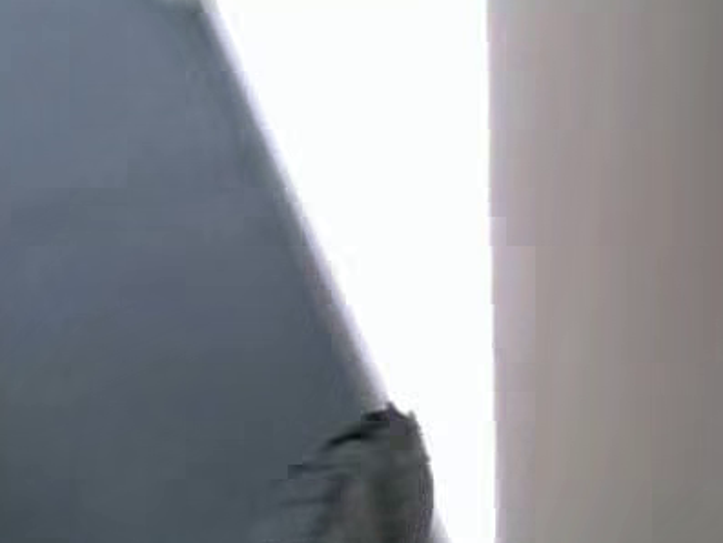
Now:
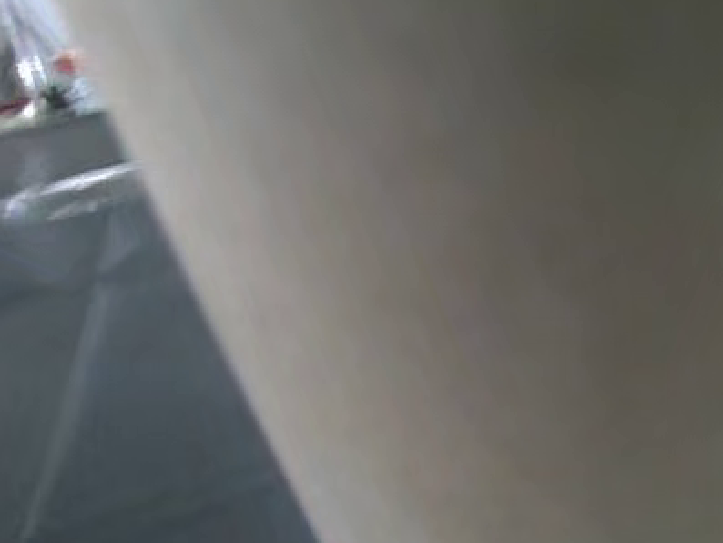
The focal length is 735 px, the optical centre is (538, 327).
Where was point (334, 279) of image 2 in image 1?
out of view
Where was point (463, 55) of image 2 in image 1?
out of view
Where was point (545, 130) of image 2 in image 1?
out of view
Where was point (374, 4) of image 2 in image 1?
out of view
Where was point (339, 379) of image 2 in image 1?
out of view
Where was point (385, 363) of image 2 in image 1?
out of view
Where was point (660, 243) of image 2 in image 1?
out of view
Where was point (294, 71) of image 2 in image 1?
out of view
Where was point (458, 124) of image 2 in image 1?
out of view
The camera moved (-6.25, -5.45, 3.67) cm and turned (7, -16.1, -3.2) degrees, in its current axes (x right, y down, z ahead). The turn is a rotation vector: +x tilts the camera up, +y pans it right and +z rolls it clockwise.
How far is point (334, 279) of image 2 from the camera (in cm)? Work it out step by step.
Match in image 1: out of view, so can't triangulate
Estimated depth ≈ 4.4 cm
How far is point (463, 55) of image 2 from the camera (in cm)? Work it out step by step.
Match in image 1: out of view, so can't triangulate
Estimated depth ≈ 3.7 cm
